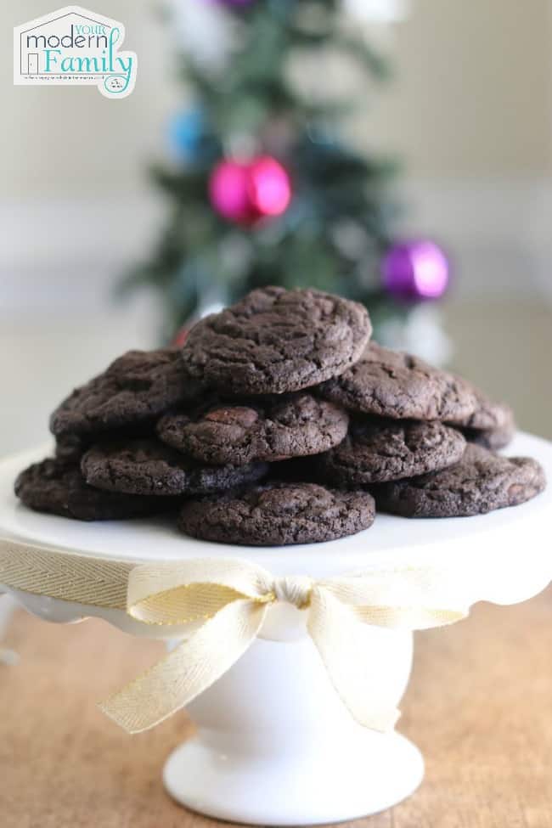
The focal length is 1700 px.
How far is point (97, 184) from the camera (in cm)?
138.6
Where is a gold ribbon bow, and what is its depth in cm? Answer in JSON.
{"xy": [243, 617], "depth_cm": 61.1}
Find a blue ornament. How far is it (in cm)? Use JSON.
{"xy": [187, 134], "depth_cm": 108.7}
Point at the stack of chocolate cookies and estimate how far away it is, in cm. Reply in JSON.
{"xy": [278, 431], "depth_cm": 62.5}
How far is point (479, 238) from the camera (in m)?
1.379
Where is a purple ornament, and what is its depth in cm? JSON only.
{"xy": [415, 271], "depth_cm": 106.0}
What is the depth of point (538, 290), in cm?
138.6
